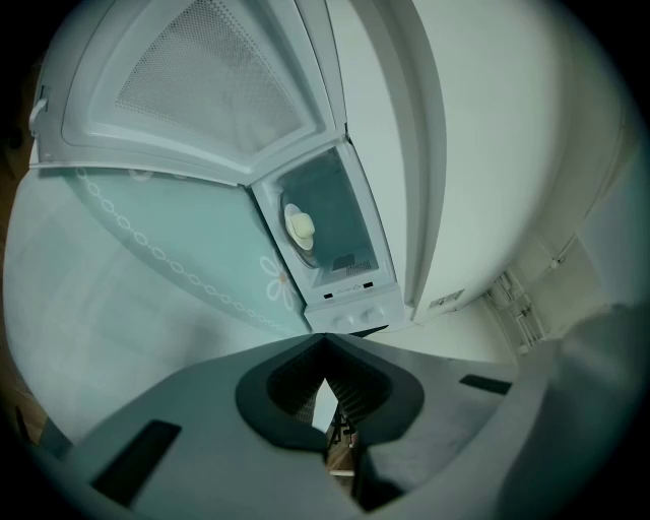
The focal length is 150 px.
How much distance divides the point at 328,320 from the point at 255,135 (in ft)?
1.32

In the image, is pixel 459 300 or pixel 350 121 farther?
pixel 459 300

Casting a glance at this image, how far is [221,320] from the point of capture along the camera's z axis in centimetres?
18.4

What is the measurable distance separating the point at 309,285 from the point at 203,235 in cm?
25.6

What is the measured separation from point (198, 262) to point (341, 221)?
473mm

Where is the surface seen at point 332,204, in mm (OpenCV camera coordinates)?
(25, -204, 540)

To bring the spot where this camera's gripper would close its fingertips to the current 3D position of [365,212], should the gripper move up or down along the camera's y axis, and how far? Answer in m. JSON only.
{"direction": "up", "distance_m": 0.150}

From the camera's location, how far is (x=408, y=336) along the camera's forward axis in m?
2.58

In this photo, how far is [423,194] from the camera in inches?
33.87

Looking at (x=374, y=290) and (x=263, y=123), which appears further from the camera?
(x=374, y=290)

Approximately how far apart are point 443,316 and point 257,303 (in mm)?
3550

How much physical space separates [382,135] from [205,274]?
864 mm

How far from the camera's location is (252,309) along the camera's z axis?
0.25 metres

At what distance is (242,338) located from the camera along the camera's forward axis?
0.20 meters

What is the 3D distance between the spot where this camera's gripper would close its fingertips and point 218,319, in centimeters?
17.3

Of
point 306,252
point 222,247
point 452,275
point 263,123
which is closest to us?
point 263,123

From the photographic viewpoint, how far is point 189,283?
155 millimetres

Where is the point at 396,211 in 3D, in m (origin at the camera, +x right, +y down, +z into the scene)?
(0.478, -0.328, 0.955)

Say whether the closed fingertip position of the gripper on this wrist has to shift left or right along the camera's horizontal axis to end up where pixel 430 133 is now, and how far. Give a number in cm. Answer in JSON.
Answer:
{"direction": "right", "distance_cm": 51.6}

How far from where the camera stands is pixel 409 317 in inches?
97.53

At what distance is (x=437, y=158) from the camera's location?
60.9 centimetres

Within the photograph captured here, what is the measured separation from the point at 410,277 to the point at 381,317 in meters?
1.57

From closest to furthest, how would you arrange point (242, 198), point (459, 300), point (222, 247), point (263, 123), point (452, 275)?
point (263, 123) → point (222, 247) → point (242, 198) → point (452, 275) → point (459, 300)

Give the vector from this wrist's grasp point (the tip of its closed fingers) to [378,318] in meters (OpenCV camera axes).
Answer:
(0.115, 0.083, 0.226)

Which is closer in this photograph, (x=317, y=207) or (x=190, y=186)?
(x=190, y=186)

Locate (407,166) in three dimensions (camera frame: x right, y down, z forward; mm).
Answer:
(456, -525, 715)

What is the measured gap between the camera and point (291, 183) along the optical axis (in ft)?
1.53
